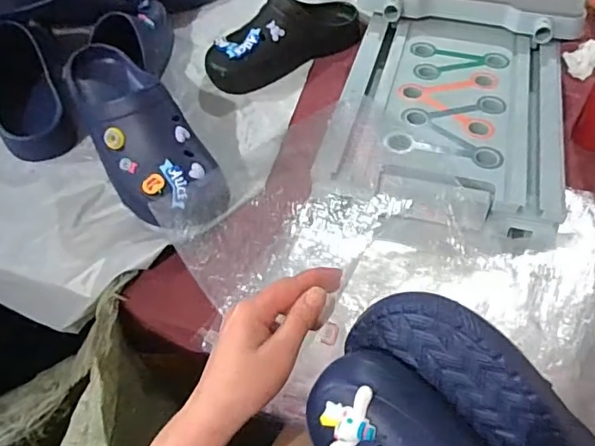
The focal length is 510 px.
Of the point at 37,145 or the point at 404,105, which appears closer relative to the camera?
the point at 404,105

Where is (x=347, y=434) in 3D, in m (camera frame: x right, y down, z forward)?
(0.035, 0.144, 0.334)

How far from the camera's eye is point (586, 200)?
0.629 meters

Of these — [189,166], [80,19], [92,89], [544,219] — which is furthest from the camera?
[80,19]

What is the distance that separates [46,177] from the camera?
0.725 metres

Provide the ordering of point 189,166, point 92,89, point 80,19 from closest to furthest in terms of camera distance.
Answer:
1. point 189,166
2. point 92,89
3. point 80,19

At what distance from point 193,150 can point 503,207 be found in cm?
38.0

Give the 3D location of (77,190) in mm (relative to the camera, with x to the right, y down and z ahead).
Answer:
(-286, -40, 707)

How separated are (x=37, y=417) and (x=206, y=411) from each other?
17.63 inches

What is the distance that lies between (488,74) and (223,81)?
1.308ft

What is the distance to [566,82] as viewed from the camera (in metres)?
0.847

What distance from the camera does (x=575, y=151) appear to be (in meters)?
0.713

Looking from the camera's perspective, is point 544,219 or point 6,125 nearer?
point 544,219

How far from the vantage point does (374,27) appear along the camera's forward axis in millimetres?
829

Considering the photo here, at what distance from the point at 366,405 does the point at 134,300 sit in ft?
1.188

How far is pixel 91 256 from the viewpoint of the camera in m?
0.657

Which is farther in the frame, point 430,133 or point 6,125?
point 6,125

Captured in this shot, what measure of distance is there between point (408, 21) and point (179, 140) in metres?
0.434

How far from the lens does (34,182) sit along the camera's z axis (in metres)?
0.721

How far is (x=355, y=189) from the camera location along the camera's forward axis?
596 mm

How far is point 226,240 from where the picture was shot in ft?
1.857

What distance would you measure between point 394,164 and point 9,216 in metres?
0.498

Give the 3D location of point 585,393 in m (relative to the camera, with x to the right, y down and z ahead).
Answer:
(0.289, 0.171, 0.471)
